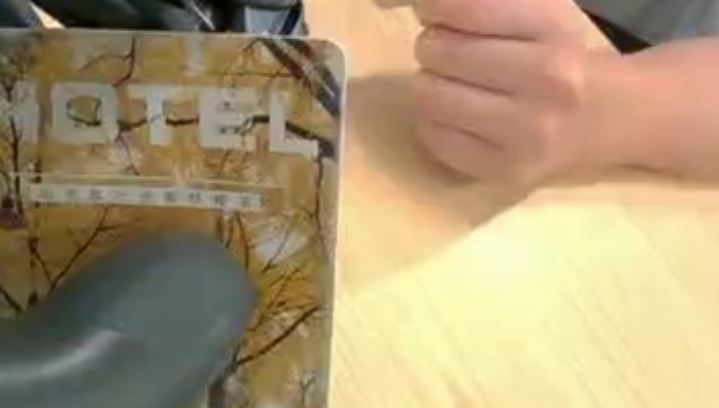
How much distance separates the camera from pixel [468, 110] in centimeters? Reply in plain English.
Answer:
About 30.5 centimetres from the camera.
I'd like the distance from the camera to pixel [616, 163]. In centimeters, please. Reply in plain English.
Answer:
It's roughly 39.4 centimetres from the lens.
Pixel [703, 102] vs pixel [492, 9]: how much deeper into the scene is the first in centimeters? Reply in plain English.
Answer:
Looks like 10.8 centimetres.
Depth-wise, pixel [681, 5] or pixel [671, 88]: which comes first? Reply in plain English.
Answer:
Pixel [671, 88] is nearer.
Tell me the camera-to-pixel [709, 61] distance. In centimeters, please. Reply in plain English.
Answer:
Around 41.0 centimetres.
